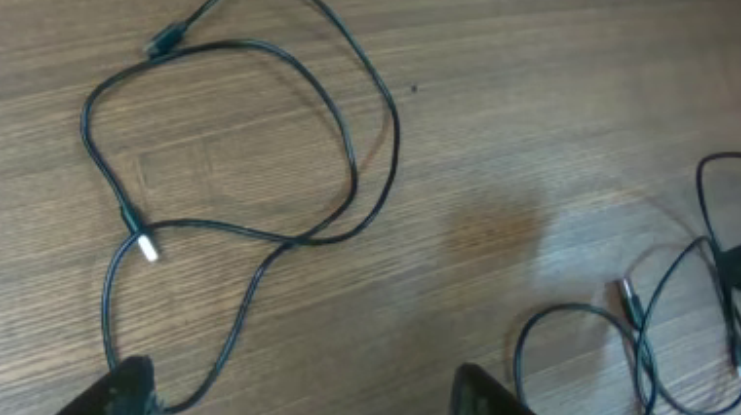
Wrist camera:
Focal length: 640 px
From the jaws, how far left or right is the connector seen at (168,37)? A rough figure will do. left: 3 in
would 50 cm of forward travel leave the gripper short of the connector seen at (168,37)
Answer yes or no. no
